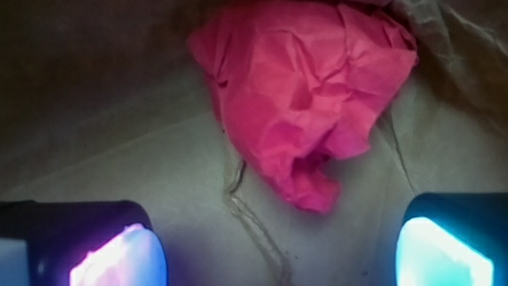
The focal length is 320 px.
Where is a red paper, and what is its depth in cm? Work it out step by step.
Location: (304, 71)
Edge pixels: (241, 154), (333, 3)
Size in the image = sqrt((333 - 241)**2 + (154 - 3)**2) = 177 px
Actual size ~ 3.7 cm
Distance from the camera = focal length * actual size / size in the image = 320 * 3.7 / 177 = 6.7 cm
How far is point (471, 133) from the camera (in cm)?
10.2
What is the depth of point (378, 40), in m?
0.07
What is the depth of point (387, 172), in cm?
10.6
